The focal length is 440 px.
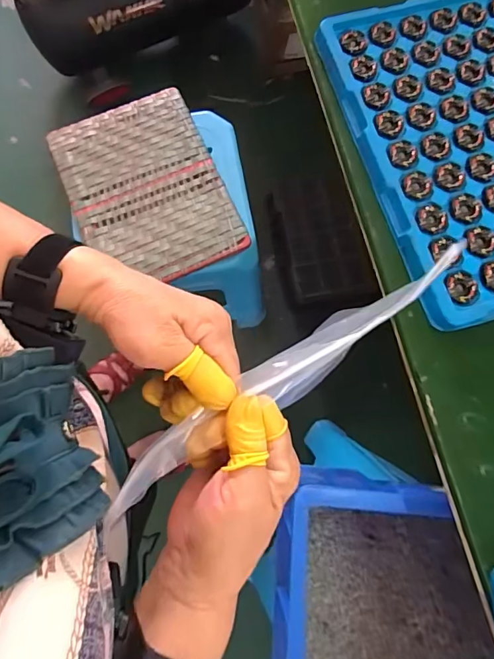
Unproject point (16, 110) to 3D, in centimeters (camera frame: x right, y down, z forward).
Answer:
(-70.1, -68.1, 120.0)

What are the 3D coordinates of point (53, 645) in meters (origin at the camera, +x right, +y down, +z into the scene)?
(-0.077, 0.116, 0.209)

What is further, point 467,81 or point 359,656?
point 359,656

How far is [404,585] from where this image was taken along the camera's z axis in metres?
0.670

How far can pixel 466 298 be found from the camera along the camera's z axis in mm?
447

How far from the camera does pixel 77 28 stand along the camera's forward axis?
37.52 inches

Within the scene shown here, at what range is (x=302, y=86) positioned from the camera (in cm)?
118.7

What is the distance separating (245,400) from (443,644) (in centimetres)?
56.9

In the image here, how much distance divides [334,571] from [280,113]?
1080 mm

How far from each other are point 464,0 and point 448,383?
453 millimetres

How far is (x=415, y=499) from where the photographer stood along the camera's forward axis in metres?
0.549

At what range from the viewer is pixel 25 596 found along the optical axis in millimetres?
208

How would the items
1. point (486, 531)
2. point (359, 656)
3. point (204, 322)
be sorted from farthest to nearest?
point (359, 656)
point (486, 531)
point (204, 322)

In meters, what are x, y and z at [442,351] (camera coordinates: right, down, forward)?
(0.191, 0.007, 0.459)

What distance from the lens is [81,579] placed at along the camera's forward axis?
0.769 feet

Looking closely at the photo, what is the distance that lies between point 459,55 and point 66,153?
579 mm

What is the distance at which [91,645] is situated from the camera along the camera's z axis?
0.222 metres

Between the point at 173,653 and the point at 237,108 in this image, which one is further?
the point at 237,108

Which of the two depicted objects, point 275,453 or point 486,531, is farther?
point 486,531

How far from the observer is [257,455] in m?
0.272

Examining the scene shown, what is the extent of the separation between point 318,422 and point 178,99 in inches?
32.36

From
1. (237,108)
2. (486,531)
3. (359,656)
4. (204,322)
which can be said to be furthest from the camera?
(237,108)

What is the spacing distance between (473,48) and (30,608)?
2.051 ft
